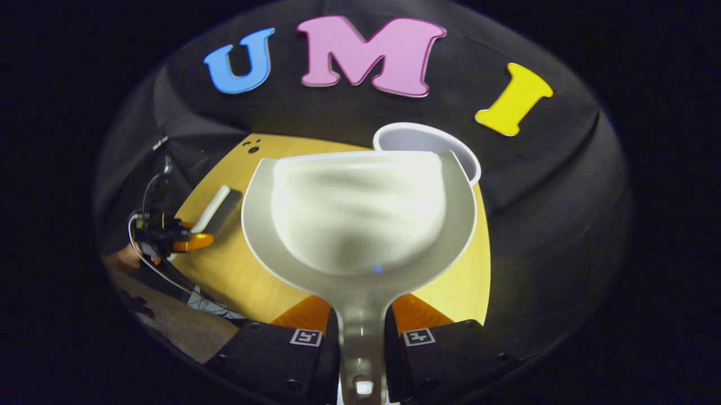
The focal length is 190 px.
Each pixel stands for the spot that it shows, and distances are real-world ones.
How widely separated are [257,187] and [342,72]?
0.417 m

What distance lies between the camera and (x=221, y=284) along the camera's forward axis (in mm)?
349

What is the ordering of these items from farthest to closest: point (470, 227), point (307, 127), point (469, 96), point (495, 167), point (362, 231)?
point (307, 127)
point (495, 167)
point (469, 96)
point (362, 231)
point (470, 227)

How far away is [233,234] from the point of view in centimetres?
44.6

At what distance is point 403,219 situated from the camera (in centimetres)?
17.6

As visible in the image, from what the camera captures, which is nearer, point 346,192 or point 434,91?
point 346,192

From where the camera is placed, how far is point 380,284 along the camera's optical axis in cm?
13.1

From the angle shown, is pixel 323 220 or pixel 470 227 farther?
pixel 323 220

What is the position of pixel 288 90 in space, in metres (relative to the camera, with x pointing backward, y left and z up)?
(-0.429, 0.236, 0.426)

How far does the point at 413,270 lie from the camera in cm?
14.1

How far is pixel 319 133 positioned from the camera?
2.066ft

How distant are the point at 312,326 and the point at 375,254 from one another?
99 mm

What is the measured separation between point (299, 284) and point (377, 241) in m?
0.086

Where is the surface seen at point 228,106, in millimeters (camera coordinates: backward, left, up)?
(-511, 592, 506)

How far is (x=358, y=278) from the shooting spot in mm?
148

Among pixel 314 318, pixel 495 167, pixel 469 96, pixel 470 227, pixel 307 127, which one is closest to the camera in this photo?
pixel 314 318

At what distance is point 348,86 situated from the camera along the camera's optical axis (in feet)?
1.279

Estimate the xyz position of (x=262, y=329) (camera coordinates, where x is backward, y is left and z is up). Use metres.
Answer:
(-0.062, 0.051, -0.072)

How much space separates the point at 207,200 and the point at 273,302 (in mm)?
512

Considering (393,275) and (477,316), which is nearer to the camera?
(393,275)

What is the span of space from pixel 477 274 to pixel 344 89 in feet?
2.260

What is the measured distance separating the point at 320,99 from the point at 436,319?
612mm

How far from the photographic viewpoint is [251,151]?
66.3 cm
